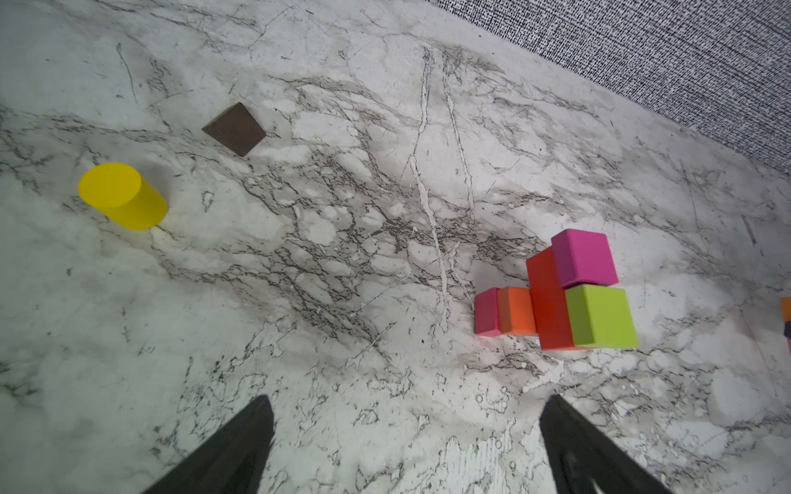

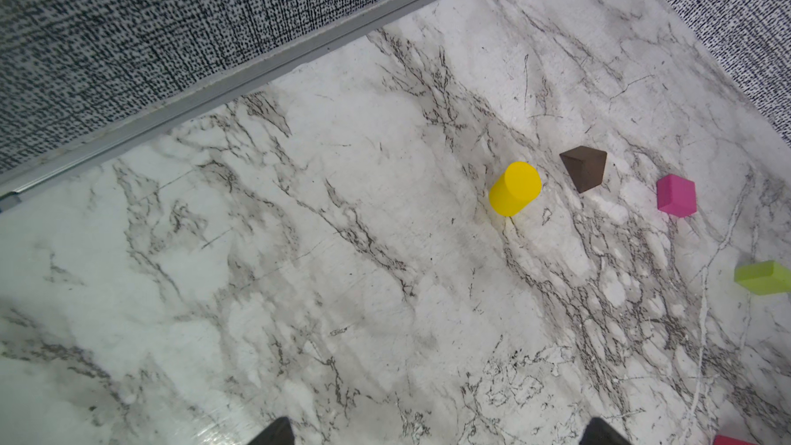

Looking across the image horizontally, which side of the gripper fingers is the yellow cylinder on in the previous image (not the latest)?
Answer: Left
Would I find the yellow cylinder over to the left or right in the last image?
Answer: Right
